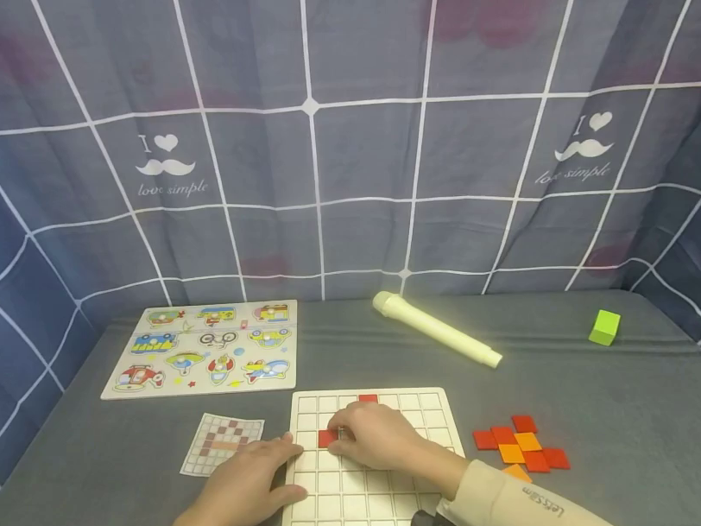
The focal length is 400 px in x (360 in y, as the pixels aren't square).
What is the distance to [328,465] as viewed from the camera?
492 mm

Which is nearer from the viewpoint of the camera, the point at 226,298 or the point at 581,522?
the point at 581,522

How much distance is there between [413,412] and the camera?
55.9 centimetres

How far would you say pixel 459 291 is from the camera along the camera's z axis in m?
0.78

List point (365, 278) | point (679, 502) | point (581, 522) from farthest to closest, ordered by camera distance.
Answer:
1. point (365, 278)
2. point (679, 502)
3. point (581, 522)

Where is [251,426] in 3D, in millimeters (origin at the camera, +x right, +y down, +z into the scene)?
(-137, 251, 538)

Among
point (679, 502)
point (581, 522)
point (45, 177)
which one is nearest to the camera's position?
point (581, 522)

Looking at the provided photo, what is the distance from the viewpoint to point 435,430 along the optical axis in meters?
0.54

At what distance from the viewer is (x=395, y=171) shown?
0.62 meters

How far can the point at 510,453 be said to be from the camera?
0.51 m

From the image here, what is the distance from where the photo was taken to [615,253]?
749mm

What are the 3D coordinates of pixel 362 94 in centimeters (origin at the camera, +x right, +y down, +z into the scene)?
(1.5, -25.4, 55.0)

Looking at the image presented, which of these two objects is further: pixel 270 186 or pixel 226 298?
pixel 226 298

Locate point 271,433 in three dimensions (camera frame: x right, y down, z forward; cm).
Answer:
(-10.7, 25.6, 52.8)

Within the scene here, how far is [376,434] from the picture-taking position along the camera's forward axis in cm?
43.9

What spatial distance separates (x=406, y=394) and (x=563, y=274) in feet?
1.33

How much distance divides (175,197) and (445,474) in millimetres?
563

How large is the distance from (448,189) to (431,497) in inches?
18.40

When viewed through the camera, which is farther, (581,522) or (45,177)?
(45,177)

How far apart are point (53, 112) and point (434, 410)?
0.68m

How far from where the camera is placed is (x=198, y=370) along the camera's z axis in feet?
2.03

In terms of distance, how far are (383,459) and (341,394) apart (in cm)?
16.7

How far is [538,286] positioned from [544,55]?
1.425 feet
